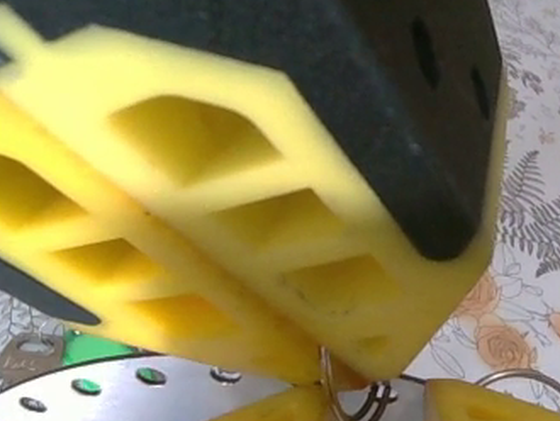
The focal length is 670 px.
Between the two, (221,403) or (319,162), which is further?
(221,403)

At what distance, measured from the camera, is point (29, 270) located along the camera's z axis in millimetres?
69

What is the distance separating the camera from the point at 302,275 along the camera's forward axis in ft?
0.216

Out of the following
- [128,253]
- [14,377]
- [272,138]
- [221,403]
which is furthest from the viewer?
[14,377]

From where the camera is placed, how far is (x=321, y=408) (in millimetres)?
84

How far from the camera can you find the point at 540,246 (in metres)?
0.362

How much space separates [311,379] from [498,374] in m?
0.242

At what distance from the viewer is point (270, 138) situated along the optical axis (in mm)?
48

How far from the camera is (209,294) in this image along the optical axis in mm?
69

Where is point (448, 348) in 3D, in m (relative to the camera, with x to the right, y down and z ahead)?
(0.080, 0.065, 0.310)

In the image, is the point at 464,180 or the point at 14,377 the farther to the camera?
the point at 14,377

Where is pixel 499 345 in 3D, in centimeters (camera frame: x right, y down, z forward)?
(10.5, 6.5, 31.2)

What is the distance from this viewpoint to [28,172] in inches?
2.56

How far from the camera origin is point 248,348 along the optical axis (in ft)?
0.255

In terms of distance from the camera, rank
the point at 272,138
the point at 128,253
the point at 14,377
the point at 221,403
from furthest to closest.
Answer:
the point at 14,377
the point at 221,403
the point at 128,253
the point at 272,138

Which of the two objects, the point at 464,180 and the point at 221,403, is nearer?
the point at 464,180

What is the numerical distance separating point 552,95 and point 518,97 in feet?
0.101

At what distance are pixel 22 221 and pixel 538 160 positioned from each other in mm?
406

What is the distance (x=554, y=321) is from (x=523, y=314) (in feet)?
0.052

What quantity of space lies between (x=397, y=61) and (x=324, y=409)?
0.052 metres

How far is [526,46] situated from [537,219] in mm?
217

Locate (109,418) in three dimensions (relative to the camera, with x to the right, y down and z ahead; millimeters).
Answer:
(-26, 32, 108)

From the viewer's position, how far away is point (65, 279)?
7.0 cm
